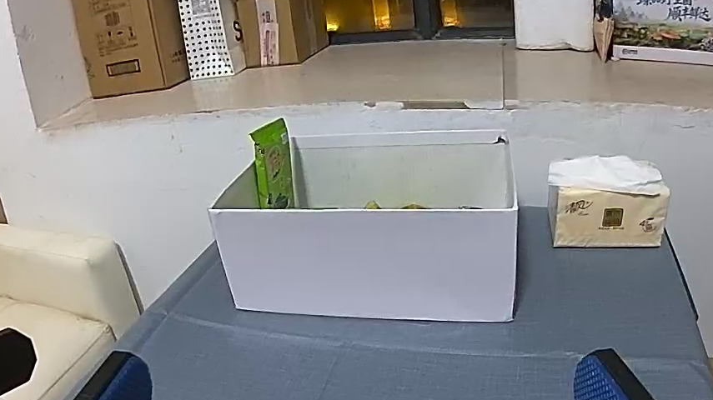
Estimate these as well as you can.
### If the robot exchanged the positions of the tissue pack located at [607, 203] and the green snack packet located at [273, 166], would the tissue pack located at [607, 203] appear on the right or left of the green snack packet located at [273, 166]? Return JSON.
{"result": "left"}

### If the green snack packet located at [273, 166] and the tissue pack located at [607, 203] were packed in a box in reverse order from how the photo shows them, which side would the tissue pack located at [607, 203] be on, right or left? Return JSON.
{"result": "left"}

